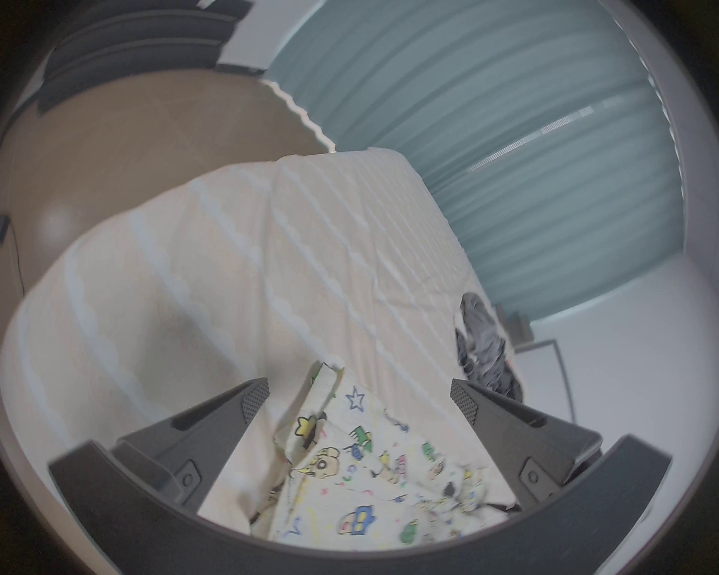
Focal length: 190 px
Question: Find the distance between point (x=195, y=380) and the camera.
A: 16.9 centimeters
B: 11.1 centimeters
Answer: B

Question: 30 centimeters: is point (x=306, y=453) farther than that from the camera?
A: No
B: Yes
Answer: A

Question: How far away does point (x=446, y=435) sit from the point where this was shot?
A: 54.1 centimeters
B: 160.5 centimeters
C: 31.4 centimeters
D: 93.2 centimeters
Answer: C

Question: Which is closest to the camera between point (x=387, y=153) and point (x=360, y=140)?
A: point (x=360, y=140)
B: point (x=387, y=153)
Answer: B

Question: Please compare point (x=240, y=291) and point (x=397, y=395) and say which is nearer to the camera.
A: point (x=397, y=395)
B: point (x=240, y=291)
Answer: B

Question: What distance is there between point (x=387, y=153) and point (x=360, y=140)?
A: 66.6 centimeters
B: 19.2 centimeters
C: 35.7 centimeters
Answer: A

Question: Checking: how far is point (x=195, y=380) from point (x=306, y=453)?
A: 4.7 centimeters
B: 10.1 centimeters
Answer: B

